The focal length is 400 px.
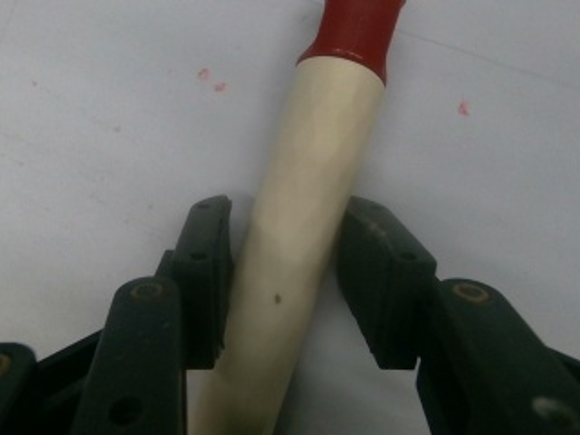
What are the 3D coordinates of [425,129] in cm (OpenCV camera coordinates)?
(3.9, -2.6, 11.9)

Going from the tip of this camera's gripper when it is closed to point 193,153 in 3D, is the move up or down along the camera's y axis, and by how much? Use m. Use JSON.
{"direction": "up", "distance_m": 0.025}

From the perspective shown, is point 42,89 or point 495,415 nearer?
point 495,415

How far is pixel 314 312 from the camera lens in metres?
0.112

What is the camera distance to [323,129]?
0.281 ft

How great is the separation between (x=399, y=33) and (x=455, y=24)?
0.017m

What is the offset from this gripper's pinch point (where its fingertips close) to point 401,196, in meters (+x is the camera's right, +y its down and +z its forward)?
(0.034, -0.012, 0.004)

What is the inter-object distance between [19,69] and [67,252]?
0.185 feet

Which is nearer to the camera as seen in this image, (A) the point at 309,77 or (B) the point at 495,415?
(B) the point at 495,415

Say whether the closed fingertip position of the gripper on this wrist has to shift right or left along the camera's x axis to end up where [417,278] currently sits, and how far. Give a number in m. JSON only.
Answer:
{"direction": "right", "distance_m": 0.024}

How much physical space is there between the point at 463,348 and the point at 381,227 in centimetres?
2.9

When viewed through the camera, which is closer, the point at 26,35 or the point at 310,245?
the point at 310,245

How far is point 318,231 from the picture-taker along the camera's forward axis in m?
0.085

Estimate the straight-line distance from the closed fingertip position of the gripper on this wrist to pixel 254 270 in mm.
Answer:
31

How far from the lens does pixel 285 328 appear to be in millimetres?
83

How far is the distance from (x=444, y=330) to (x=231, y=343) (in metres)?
0.041

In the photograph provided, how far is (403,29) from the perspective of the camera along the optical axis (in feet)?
0.397

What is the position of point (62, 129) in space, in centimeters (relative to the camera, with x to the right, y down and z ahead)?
(-6.6, -2.6, 10.8)

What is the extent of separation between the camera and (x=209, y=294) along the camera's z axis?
0.070 metres

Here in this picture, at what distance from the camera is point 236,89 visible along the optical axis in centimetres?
11.4

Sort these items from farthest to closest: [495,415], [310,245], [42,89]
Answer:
1. [42,89]
2. [310,245]
3. [495,415]

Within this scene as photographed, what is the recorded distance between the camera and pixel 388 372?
11.3 centimetres

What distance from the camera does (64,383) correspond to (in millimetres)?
61

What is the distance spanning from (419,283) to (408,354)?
0.57 inches

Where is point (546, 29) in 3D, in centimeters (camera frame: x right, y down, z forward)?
(7.7, -5.7, 12.5)

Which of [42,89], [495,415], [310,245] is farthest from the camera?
[42,89]
